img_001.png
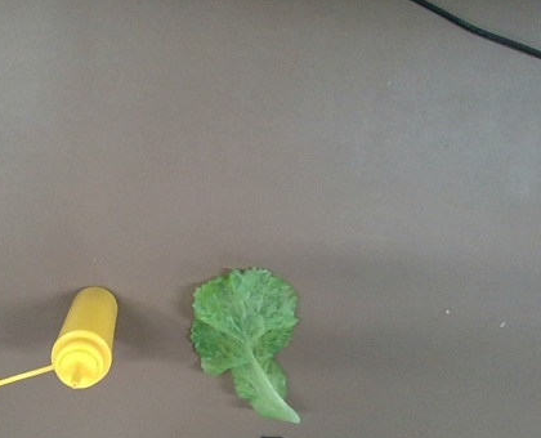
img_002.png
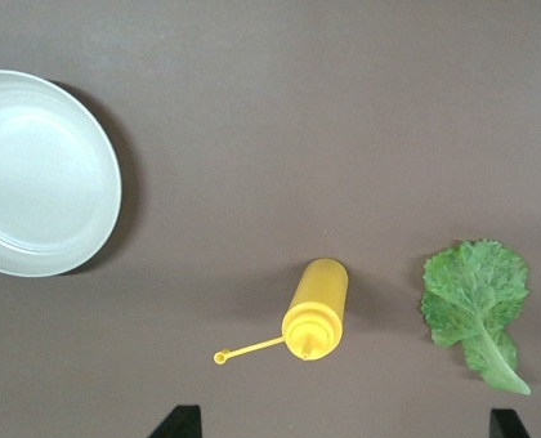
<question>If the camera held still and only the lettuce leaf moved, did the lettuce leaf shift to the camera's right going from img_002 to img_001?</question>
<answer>no</answer>
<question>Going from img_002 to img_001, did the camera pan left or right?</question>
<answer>right</answer>
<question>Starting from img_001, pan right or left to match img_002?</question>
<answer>left</answer>
